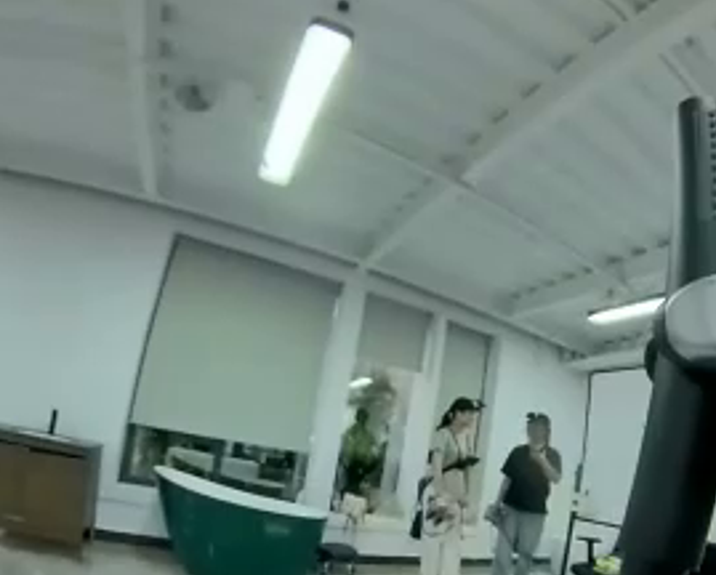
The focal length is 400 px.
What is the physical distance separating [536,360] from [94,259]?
14.866 feet

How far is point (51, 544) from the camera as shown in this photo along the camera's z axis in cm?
194.8

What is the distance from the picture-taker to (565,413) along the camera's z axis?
4383mm

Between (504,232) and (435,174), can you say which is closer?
(435,174)

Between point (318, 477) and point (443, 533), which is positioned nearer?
point (443, 533)

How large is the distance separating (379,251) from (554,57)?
1.995 m

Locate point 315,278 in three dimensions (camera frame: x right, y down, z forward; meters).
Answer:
(-0.386, -0.090, 3.743)

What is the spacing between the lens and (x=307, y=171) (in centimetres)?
293.6

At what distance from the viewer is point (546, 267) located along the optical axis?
3.420 meters

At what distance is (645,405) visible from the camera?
1730mm

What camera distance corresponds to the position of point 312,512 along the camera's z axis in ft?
8.163

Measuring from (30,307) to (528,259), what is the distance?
4029 millimetres

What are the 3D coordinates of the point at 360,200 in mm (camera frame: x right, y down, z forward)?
(18, -660, 3160)

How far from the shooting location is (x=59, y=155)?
291.1 centimetres

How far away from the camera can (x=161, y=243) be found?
128.88 inches

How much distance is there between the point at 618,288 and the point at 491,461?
214.4 centimetres

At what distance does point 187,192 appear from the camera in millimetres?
3212

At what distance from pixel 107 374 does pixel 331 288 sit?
202.3cm

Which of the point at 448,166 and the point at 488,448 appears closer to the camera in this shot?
the point at 448,166

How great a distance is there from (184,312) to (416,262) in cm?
208.5

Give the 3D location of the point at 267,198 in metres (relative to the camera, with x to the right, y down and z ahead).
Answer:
(-0.718, -0.726, 3.314)
